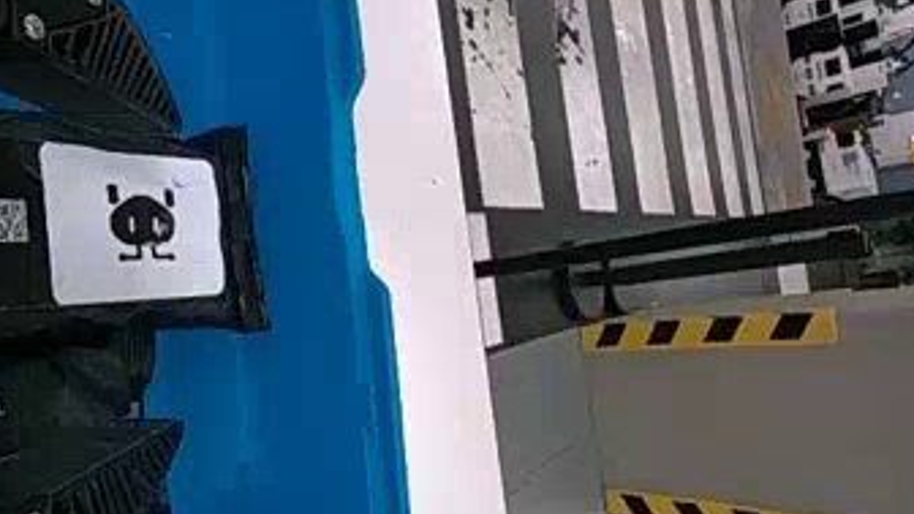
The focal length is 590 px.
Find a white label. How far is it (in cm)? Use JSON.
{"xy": [131, 202], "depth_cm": 21.3}
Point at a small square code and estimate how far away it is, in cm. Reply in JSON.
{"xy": [4, 227], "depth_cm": 18.0}
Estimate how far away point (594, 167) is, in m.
2.59
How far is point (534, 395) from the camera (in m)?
1.97
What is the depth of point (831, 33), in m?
5.91
